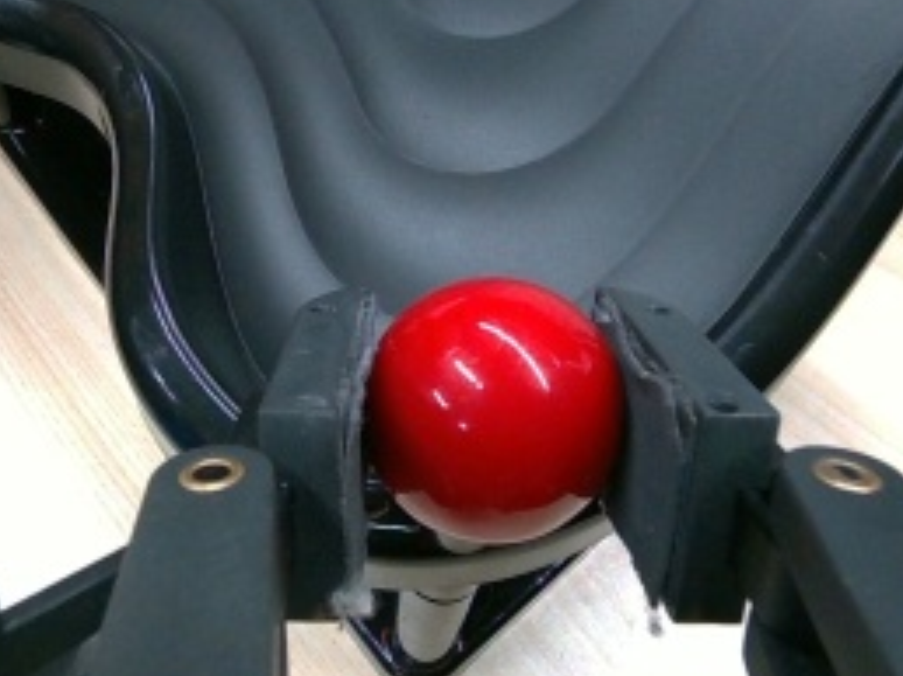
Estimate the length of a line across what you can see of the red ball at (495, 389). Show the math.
True size ≈ 3.0 cm
Edge pixels: (495, 281), (495, 541)
Apparent size = 541 − 281 = 260 px
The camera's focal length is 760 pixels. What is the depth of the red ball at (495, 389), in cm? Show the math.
Depth = focal length × true size ÷ apparent size = 760 × 3.0 ÷ 260 = 8.8 cm
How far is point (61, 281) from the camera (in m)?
0.272
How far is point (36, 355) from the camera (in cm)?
25.3
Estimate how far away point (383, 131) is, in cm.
19.0
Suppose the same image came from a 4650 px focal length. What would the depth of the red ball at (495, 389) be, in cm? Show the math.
Depth = focal length × true size ÷ apparent size = 4650 × 3.0 ÷ 260 = 53.7 cm
